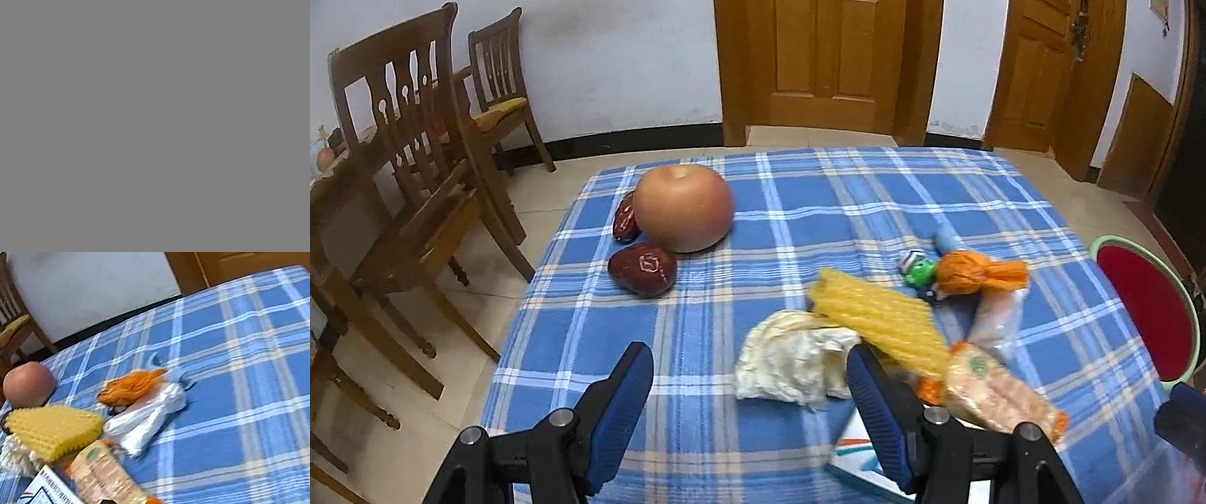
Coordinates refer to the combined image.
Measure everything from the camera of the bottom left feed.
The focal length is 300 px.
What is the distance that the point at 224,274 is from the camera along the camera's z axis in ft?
5.823

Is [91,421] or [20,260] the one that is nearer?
[91,421]

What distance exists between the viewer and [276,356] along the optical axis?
25.5cm

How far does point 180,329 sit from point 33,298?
6.013 feet

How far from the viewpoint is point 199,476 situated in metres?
0.199

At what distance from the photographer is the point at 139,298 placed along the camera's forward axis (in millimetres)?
1779

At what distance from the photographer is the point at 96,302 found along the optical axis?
6.093 feet

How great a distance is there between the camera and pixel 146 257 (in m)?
1.592

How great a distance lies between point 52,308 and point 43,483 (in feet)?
6.170

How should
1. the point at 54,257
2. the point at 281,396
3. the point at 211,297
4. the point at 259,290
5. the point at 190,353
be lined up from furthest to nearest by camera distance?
the point at 54,257, the point at 211,297, the point at 259,290, the point at 190,353, the point at 281,396

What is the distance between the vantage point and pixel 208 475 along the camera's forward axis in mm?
196

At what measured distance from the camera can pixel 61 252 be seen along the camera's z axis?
1658 mm

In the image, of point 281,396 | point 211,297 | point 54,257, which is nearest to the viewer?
point 281,396

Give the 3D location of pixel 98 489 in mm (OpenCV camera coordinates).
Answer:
(-45, 81, 208)

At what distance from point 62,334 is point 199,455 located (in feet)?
6.621

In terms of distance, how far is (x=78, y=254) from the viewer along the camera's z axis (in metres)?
1.651

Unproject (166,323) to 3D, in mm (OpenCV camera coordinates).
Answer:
(14, -76, 411)

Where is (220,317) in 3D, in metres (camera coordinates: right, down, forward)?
(0.077, -0.074, 0.353)

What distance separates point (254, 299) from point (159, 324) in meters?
0.136

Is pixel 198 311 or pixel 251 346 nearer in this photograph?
pixel 251 346

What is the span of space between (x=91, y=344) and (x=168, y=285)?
4.242 feet

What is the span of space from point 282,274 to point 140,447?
315mm

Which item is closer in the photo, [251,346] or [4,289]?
[251,346]
